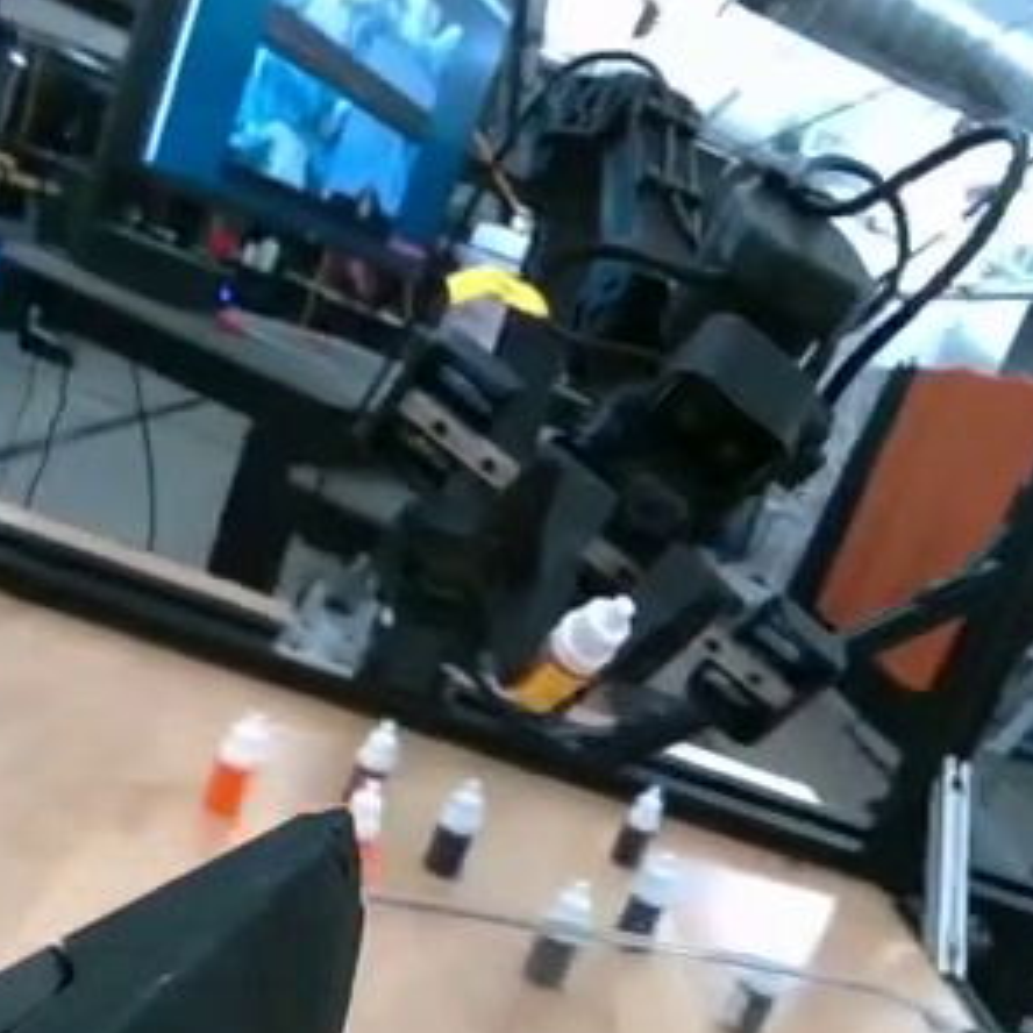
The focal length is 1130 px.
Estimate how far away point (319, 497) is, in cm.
104.8
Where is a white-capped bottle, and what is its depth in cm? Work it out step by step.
Location: (588, 636)
Edge pixels: (521, 706), (630, 598)
Span in the image = sqrt((630 - 521)^2 + (706 - 598)^2) = 153 px
Physical span: about 4.8 cm
Depth = focal length * physical span / span in the image = 1130 * 4.8 / 153 = 35.5 cm
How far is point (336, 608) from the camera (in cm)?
80.9
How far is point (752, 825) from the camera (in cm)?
78.2
